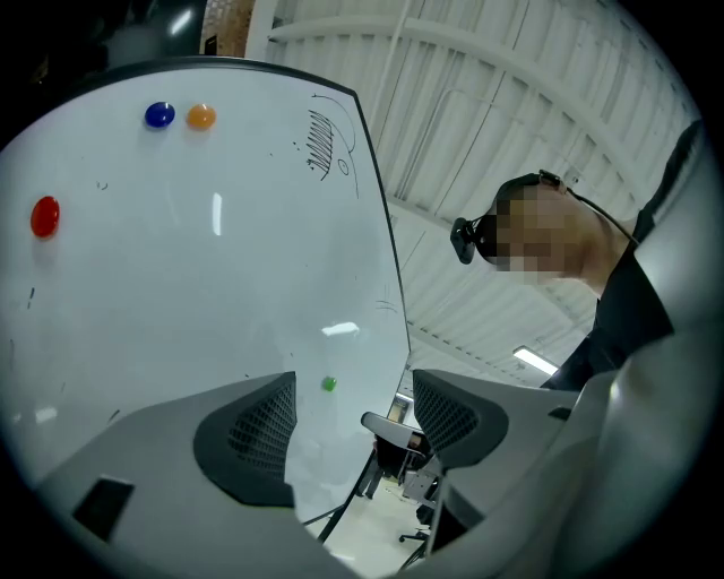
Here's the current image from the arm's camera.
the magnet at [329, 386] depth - 32.4 cm
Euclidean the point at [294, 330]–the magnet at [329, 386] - 16.6 cm
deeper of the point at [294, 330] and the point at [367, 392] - The point at [367, 392]
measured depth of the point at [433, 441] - 6.7 cm
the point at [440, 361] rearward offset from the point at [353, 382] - 269.7 cm
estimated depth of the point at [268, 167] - 17.6 cm
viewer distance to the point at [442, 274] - 194.2 cm
